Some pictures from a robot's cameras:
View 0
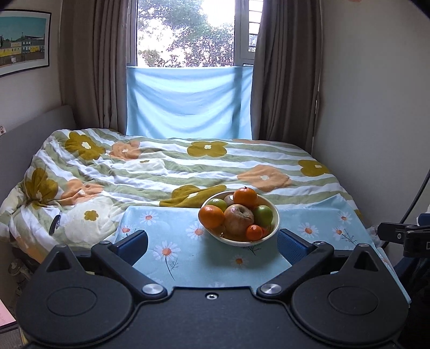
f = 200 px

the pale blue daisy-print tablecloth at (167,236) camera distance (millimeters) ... 467
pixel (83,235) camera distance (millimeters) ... 674
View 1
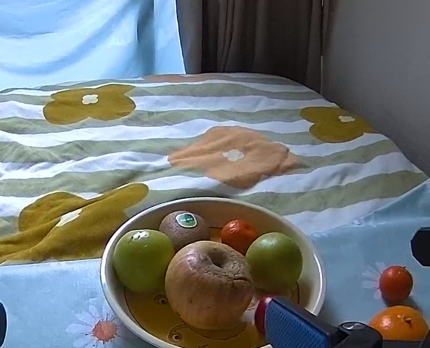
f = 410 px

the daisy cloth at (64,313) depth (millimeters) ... 334
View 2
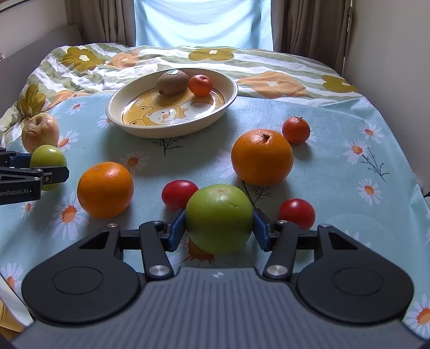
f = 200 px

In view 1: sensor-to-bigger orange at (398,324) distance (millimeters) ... 297
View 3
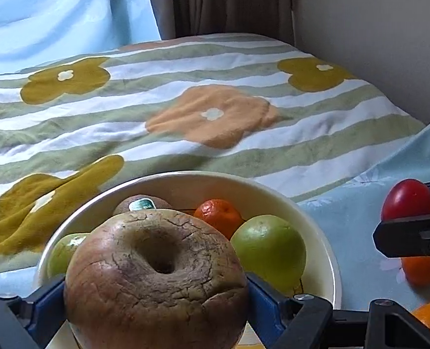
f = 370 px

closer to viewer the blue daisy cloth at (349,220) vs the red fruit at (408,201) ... red fruit
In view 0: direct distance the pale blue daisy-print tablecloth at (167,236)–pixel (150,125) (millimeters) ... 1492
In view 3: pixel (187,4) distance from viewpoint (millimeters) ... 1351
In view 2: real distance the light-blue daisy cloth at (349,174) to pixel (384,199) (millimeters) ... 59
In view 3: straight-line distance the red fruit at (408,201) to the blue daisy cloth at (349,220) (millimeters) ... 150
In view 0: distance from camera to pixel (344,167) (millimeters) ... 1144
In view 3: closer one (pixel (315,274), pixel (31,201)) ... pixel (315,274)
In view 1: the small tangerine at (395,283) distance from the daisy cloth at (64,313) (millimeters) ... 316
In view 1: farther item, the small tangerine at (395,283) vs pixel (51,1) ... pixel (51,1)
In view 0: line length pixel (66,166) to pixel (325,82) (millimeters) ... 1924
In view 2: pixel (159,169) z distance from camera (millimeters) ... 219
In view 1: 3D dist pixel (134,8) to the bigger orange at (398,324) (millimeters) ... 1516
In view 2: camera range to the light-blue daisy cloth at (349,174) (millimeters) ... 208
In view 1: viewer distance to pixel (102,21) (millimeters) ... 1499
